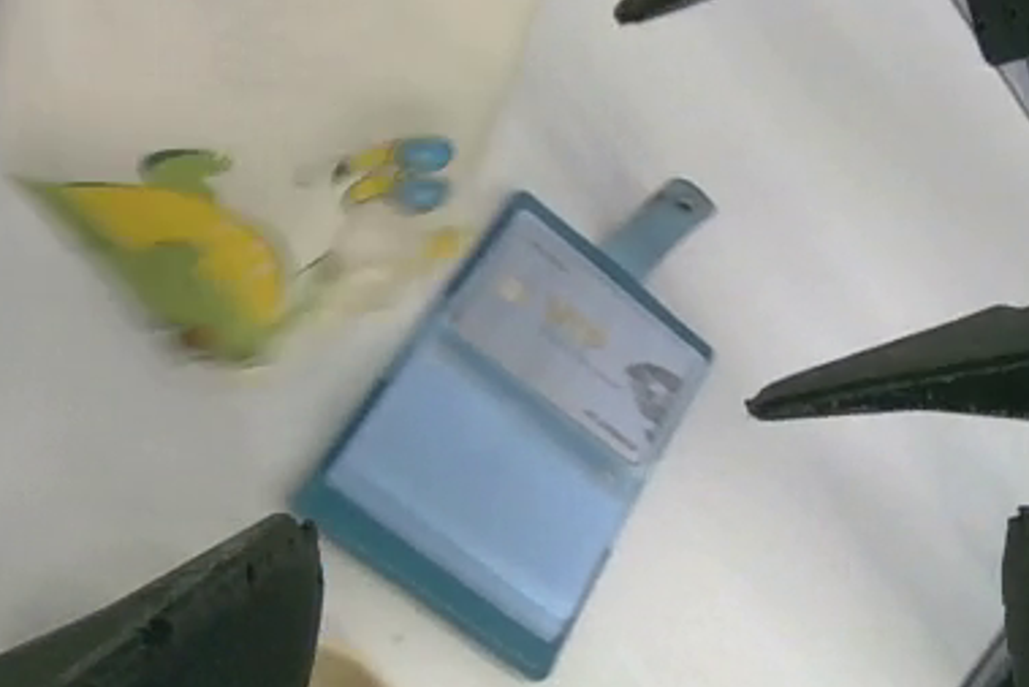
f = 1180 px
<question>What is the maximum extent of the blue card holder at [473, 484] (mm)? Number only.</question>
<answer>184</answer>
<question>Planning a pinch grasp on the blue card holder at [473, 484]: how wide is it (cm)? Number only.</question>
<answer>9.9</answer>
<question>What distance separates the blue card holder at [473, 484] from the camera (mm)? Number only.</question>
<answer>400</answer>
